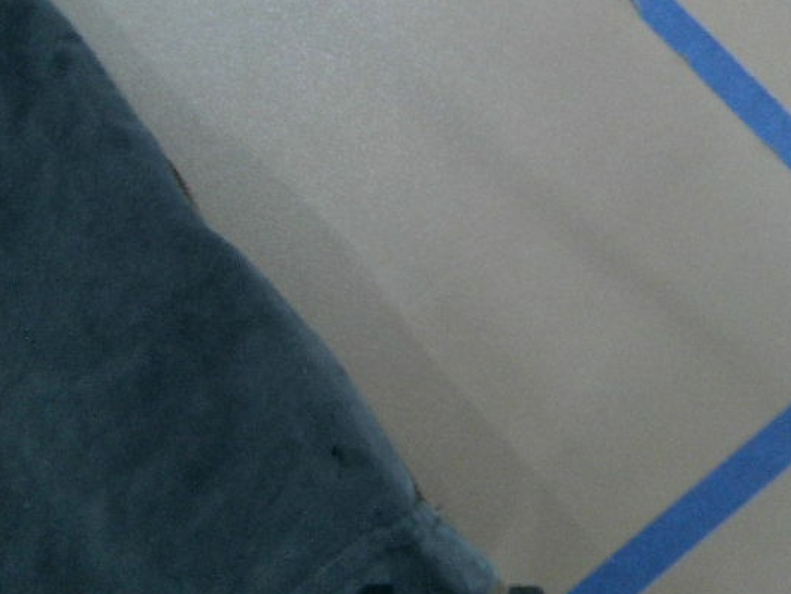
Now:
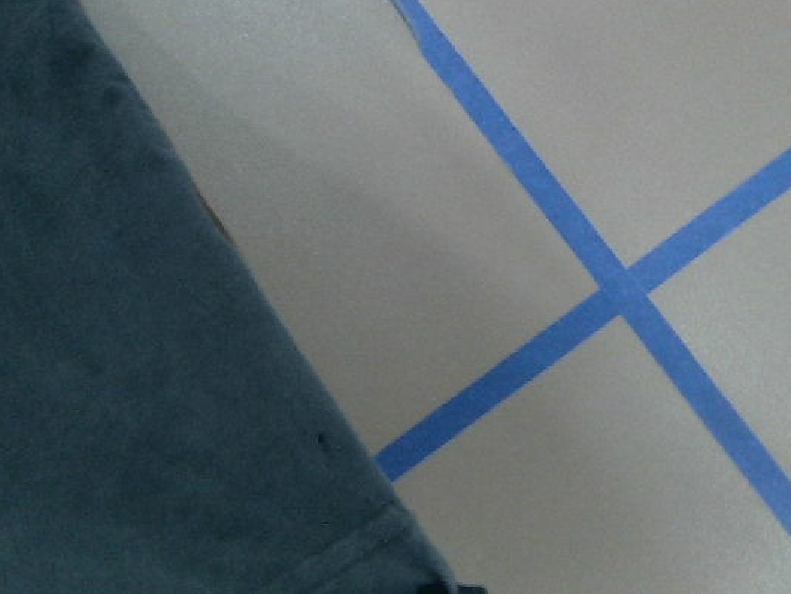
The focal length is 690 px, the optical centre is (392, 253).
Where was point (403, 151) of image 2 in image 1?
[631, 138]
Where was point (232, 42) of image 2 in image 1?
[398, 21]
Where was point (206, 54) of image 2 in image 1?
[368, 38]
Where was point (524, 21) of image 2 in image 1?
out of view
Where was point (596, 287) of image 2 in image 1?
out of view
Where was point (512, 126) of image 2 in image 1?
[770, 98]
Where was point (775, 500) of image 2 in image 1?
out of view
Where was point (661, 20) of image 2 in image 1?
out of view
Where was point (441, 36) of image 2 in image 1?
out of view
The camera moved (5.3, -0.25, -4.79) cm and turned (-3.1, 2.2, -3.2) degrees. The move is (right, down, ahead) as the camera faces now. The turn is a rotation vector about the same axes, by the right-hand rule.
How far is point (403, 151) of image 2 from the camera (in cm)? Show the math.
In image 1: (631, 138)
Lens distortion: small
Without the rotation = (631, 138) rotated by (3.1, -2.2, 3.2) degrees = (611, 114)
Shift in x = 611 - 403 = 208 px
Pixels from centre = 611 - 392 = 219 px
Depth = (focal length * move right - pixels from centre * move ahead) / shift = (690 * 5.3 - 219 * (-4.79)) / 208 = (3657 - (-1049.01)) / 208 = 4706.01 / 208 = 22.6 cm
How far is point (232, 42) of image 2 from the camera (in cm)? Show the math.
In image 1: (398, 21)
Lens distortion: small
Without the rotation = (398, 21) rotated by (3.1, -2.2, 3.2) degrees = (386, -21)
Shift in x = 386 - 232 = 154 px
Pixels from centre = 386 - 392 = -6 px
Depth = (focal length * move right - pixels from centre * move ahead) / shift = (690 * 5.3 - (-6) * (-4.79)) / 154 = (3657 - 28.74) / 154 = 3628.26 / 154 = 23.6 cm
